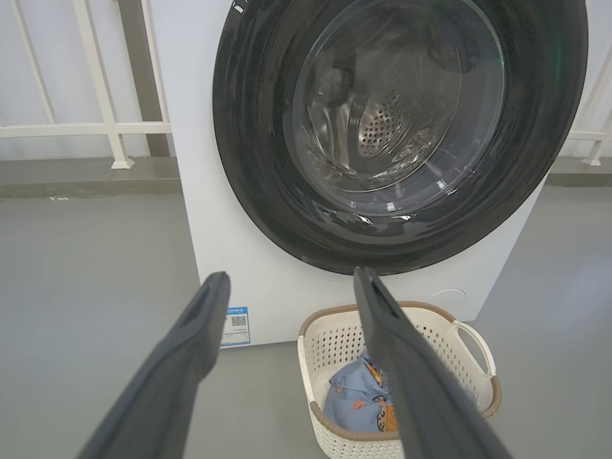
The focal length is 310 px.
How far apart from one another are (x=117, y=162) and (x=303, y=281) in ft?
3.050

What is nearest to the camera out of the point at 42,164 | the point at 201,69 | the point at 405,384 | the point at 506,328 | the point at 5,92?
the point at 405,384

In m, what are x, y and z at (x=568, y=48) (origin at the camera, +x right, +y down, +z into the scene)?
(0.305, -0.210, 0.351)

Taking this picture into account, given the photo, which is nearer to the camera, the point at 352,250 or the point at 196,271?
the point at 352,250

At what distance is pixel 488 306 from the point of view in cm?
74.2

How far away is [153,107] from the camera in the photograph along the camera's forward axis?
1.022 meters

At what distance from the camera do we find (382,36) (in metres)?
0.375

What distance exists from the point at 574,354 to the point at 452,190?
1.581ft

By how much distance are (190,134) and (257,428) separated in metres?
0.444

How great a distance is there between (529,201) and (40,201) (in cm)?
138.8

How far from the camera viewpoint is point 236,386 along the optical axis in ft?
1.788

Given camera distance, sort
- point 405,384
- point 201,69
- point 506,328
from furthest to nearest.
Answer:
point 506,328 > point 201,69 > point 405,384

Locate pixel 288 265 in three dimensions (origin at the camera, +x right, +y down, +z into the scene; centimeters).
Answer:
(-2.8, 5.8, 49.5)

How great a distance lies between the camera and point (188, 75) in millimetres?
329

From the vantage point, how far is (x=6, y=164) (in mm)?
1105

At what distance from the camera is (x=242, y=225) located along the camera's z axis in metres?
0.441

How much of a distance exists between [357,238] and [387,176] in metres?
0.115

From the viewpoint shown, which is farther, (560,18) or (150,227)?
(150,227)

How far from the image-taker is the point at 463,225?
1.559ft

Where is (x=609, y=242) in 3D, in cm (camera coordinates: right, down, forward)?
(97.8, 4.2, 99.8)

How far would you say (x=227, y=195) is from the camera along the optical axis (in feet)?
1.350

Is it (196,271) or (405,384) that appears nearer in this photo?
(405,384)

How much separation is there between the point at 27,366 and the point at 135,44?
887 mm
